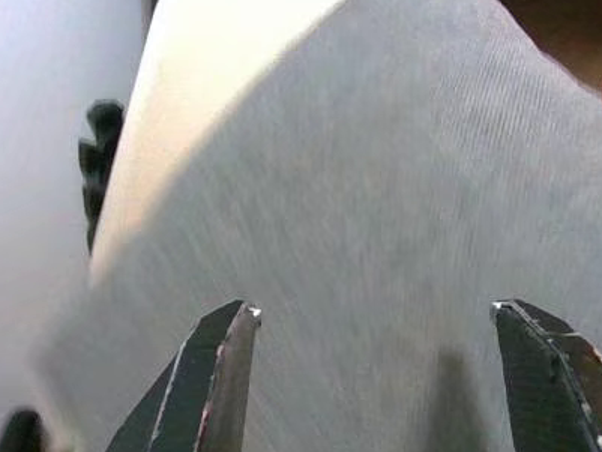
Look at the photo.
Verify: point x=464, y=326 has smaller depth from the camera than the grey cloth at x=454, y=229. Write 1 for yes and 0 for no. 1
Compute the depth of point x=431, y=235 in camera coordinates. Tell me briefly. About 16.6cm from the camera.
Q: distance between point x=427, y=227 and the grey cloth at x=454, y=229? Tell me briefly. Roughly 0.9cm.
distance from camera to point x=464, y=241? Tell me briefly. Looks like 15.7cm.
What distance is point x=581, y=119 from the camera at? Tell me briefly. The camera is 16.2cm from point x=581, y=119.
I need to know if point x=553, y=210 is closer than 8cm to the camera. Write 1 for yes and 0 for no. 0
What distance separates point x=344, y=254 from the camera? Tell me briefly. It's roughly 17.9cm from the lens.
